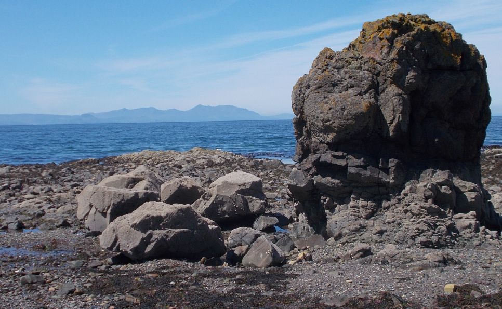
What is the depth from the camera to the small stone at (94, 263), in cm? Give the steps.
Edge pixels: (88, 263), (102, 263)
Real size across the line of sight ~ 37.5 cm
Apparent size = 102 - 88 = 14 px
Focal length ~ 440 px
Distance = focal length * real size / apparent size = 440 * 37.5 / 14 = 1178.6 cm
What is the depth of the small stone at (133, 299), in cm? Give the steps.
Edge pixels: (125, 296), (140, 301)
Real size across the line of sight ~ 31.7 cm
Apparent size = sqrt((140 - 125)**2 + (301 - 296)**2) = 16 px
Distance = focal length * real size / apparent size = 440 * 31.7 / 16 = 871.8 cm
